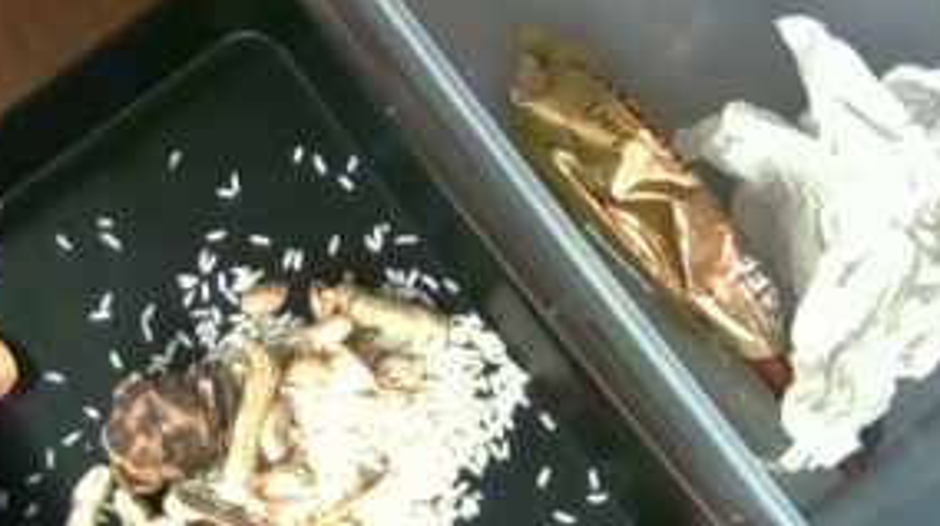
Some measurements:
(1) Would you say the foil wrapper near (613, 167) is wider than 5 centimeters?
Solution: no
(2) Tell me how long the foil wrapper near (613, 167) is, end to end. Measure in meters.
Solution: 0.117 meters
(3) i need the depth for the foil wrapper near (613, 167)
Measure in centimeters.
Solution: 33.4 centimeters
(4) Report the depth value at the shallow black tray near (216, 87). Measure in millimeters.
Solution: 363 millimeters
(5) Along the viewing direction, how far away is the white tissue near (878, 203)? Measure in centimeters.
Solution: 31.4 centimeters
